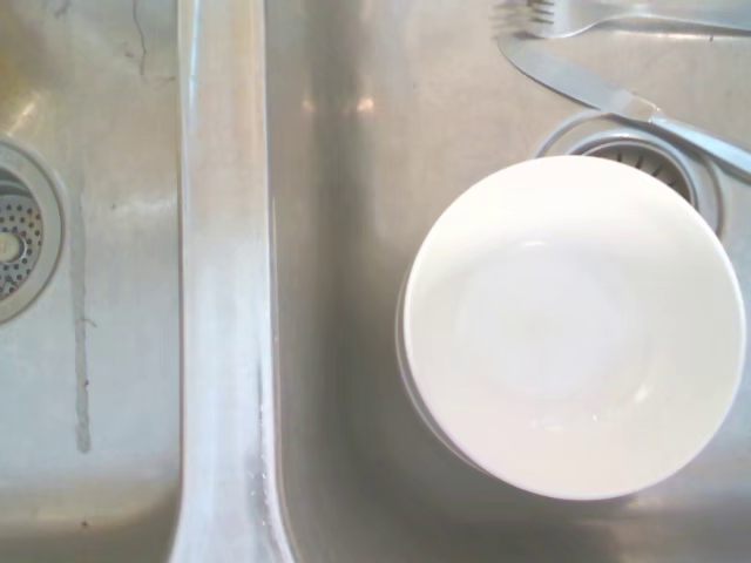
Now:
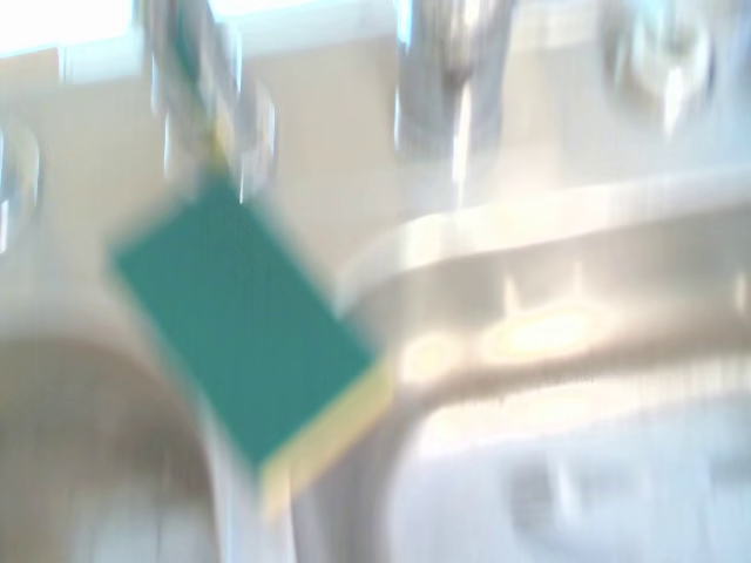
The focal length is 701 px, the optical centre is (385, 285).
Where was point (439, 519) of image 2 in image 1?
[428, 45]
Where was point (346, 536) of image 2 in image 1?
[331, 45]
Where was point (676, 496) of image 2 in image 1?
[676, 55]
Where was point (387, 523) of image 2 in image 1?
[375, 42]
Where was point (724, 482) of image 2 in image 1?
[729, 49]
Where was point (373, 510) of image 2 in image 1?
[362, 27]
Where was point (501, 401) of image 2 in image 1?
out of view
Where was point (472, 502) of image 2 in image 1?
[465, 34]
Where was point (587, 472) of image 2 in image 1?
[590, 19]
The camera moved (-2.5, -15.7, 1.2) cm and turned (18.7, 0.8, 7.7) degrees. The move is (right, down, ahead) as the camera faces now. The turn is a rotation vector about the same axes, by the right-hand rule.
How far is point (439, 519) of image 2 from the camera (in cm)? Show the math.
In image 1: (428, 45)
Lens distortion: small
Corrected for the turn = (428, 45) rotated by (-18.7, -0.8, -7.7) degrees = (400, 279)
Parallax in y = 279 − 519 = -240 px
Pixels from centre = 279 − 285 = -6 px
Depth = (focal length × move down − pixels from centre × move ahead) ÷ parallax = (701 × (-15.7) − (-6) × 1.2) ÷ (-240) = (-11005.7 − (-7.2)) ÷ (-240) = -10998.5 ÷ (-240) = 45.8 cm
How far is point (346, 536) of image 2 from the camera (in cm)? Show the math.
In image 1: (331, 45)
Lens distortion: small
Corrected for the turn = (331, 45) rotated by (-18.7, -0.8, -7.7) degrees = (309, 291)
Parallax in y = 291 − 536 = -245 px
Pixels from centre = 291 − 285 = 6 px
Depth = (focal length × move down − pixels from centre × move ahead) ÷ parallax = (701 × (-15.7) − 6 × 1.2) ÷ (-245) = (-11005.7 − 7.2) ÷ (-245) = -11012.9 ÷ (-245) = 45.0 cm
